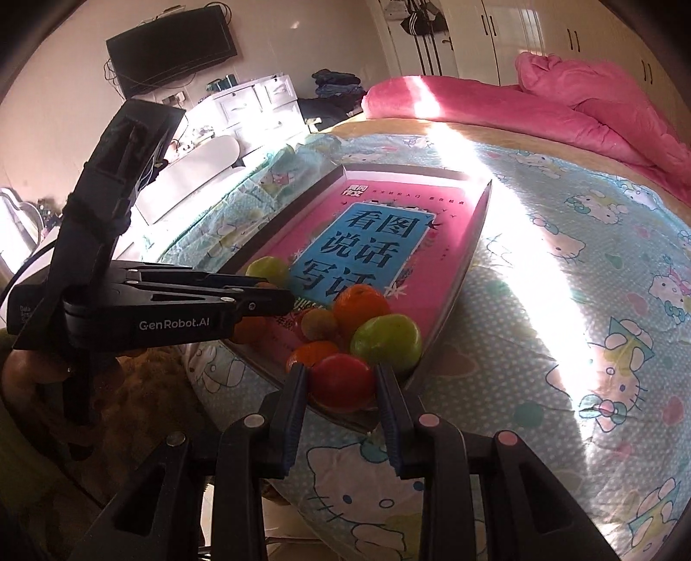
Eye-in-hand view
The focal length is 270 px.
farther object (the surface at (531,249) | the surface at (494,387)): The surface at (531,249).
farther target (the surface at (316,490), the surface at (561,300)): The surface at (561,300).
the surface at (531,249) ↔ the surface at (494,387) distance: 15.9 centimeters.
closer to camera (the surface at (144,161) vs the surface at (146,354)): The surface at (144,161).
